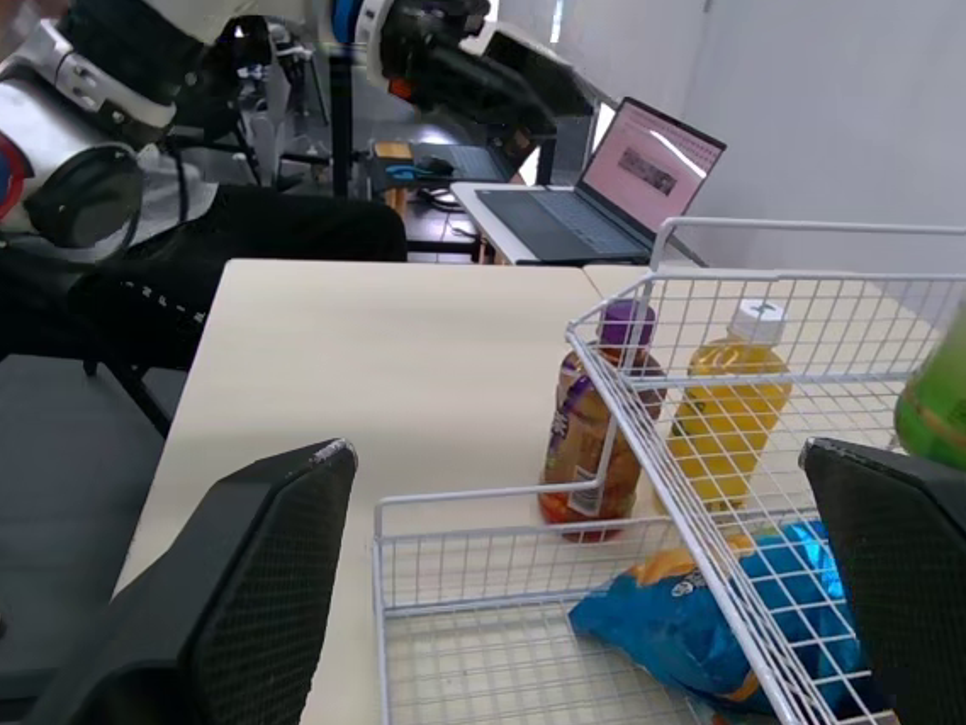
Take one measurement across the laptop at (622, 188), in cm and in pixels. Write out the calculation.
True size ≈ 34.4 cm
Edges: (531, 247), (705, 135)
Size in pixels = √((705 − 531)² + (247 − 135)²) = 207 px
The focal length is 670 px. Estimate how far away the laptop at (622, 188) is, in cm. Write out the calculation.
Distance = focal length × true size / size in pixels = 670 × 34.4 / 207 = 111.3 cm
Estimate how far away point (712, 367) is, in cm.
38.5
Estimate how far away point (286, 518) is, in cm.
7.3
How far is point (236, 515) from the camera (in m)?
0.070
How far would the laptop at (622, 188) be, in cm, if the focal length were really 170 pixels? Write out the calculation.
Distance = focal length × true size / size in pixels = 170 × 34.4 / 207 = 28.3 cm
